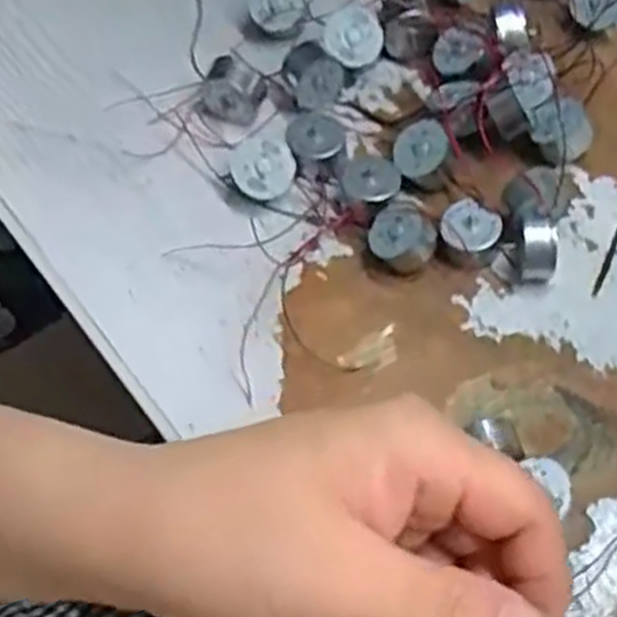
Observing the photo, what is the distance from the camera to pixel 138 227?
35.0 centimetres

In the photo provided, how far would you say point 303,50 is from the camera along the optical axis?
0.360 m

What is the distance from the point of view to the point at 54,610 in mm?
504

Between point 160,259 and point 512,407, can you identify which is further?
point 160,259

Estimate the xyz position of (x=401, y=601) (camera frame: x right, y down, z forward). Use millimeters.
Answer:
(21, 68, 186)

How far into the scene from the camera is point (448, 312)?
322 mm

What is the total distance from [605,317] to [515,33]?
0.126 meters

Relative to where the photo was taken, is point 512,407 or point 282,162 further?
point 282,162

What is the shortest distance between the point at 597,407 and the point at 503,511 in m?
0.111

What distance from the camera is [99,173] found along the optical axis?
36.3cm

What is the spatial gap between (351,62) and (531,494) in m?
0.232

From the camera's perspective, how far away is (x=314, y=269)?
339 mm

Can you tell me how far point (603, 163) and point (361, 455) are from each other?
20.5cm

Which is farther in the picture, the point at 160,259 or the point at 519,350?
the point at 160,259

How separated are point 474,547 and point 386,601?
41mm

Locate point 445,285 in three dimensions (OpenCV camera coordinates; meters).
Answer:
(0.054, -0.008, 0.328)

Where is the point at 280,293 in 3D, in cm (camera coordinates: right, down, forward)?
(-0.9, -0.4, 33.2)

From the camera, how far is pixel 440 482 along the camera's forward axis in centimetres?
20.1

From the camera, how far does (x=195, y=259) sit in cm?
34.0

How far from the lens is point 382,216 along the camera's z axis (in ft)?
1.088
